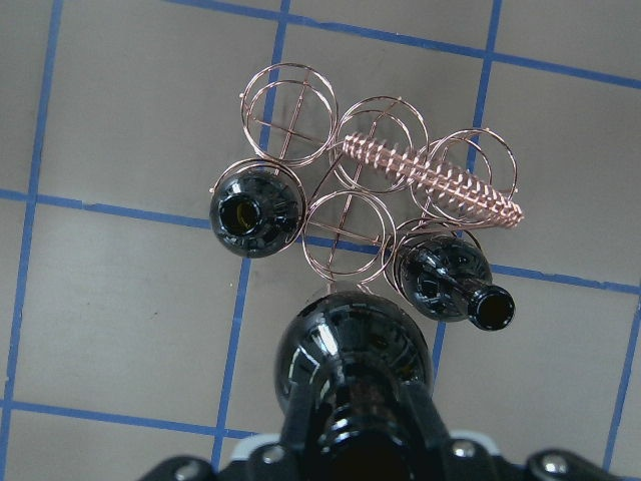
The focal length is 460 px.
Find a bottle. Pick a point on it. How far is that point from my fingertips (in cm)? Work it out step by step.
Where the fingertips would meet: pixel (357, 411), depth ≈ 16.0 cm
Bottle: pixel (444, 273), depth ≈ 36.3 cm
Forward = object depth − fingertip depth = 36.3 − 16.0 = 20.3 cm
Right of the fingertips ≈ 8.2 cm
Down from the fingertips ≈ -3.2 cm
Total distance = √(forward² + right² + down²) = √(20.3² + 8.2² + (-3.2)²) = 22.1 cm
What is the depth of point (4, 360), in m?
0.53
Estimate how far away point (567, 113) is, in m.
0.54
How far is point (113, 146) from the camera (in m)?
0.51
